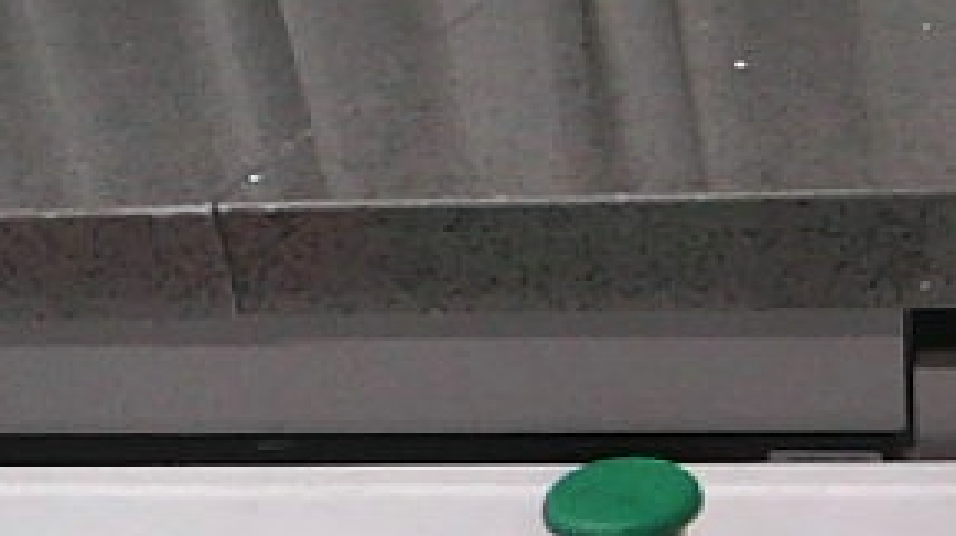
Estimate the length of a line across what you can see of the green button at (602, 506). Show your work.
Actual size ~ 3.7 cm
Endpoints: (544, 506), (699, 506)
Apparent size = 699 - 544 = 155 px
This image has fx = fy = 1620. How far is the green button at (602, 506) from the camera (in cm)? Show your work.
Distance = focal length * actual size / apparent size = 1620 * 3.7 / 155 = 38.7 cm
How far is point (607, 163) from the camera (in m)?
0.55
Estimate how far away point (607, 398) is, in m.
0.57
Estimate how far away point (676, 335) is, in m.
0.55
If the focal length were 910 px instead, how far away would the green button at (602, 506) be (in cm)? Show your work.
Distance = focal length * actual size / apparent size = 910 * 3.7 / 155 = 21.7 cm
